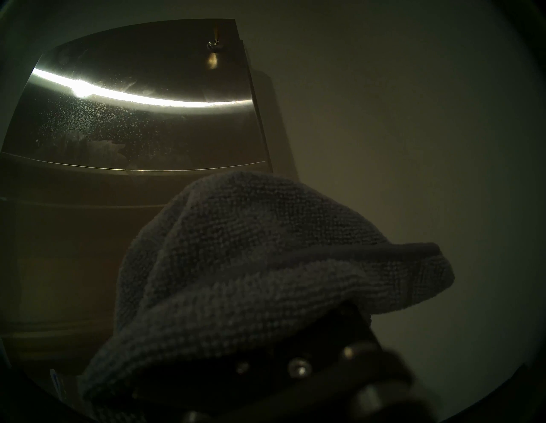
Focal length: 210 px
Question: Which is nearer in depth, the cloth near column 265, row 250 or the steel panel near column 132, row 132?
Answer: cloth

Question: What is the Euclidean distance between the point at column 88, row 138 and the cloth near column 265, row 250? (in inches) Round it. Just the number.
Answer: 8

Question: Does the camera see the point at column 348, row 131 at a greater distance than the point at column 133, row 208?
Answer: yes

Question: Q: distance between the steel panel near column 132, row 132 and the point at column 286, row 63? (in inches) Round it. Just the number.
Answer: 11

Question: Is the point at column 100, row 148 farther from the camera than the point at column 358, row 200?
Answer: no

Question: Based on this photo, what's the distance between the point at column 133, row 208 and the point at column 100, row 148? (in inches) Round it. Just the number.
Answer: 3

